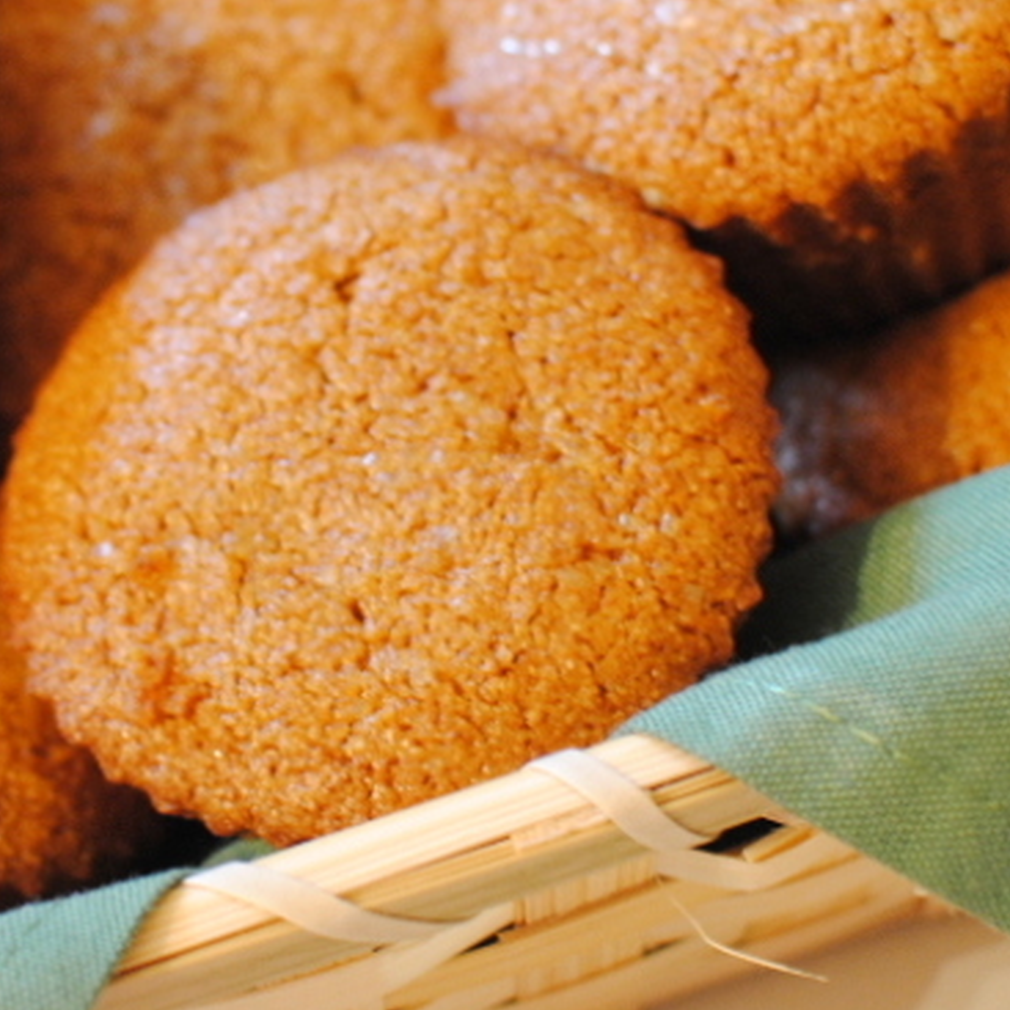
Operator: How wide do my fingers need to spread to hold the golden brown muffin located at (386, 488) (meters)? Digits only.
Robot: 0.074
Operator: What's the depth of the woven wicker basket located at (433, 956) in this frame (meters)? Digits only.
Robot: 0.243
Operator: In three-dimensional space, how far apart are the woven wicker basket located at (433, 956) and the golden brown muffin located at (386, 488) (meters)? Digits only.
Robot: 0.044
